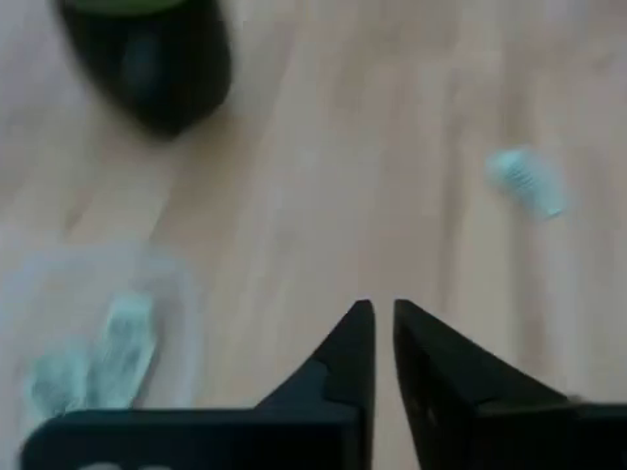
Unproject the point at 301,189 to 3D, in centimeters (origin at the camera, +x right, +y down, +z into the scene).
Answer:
(-0.9, -3.2, 30.8)

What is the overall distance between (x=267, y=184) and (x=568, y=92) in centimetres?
30.3

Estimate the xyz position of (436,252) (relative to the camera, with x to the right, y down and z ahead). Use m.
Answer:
(0.086, 0.012, 0.288)

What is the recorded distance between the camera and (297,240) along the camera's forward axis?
287 mm

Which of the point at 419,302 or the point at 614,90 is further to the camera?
the point at 614,90

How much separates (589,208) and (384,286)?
0.18 meters

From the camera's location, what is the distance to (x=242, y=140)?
1.077 ft

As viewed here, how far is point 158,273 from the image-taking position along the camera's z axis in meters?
0.27

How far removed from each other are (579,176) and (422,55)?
0.589ft

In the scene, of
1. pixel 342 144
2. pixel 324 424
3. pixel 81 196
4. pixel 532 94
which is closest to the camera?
pixel 324 424

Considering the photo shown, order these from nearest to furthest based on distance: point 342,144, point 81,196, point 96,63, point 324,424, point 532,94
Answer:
1. point 324,424
2. point 96,63
3. point 81,196
4. point 342,144
5. point 532,94

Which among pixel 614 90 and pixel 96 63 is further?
pixel 614 90

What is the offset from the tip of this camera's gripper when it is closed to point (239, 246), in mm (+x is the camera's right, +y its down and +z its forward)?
(-65, -13, 174)

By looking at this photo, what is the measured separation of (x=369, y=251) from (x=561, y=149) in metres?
0.20

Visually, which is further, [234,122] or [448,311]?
[234,122]

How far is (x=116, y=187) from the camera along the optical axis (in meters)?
0.30

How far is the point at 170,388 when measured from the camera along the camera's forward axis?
0.772 feet

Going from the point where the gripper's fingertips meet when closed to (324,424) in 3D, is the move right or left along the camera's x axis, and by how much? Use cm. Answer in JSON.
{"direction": "left", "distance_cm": 1.6}

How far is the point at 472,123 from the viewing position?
354 mm

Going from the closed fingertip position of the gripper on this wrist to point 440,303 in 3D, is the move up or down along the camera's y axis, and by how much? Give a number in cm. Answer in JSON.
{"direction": "down", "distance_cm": 2.4}

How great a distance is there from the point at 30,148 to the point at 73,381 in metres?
0.18

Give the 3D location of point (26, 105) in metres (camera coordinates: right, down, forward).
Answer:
(-0.216, -0.098, 0.332)

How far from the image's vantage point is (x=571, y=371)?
252 millimetres

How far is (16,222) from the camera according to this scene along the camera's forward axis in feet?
0.92

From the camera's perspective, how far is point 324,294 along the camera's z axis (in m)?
0.27

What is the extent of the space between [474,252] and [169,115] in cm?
22.2

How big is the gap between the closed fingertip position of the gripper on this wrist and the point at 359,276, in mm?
168
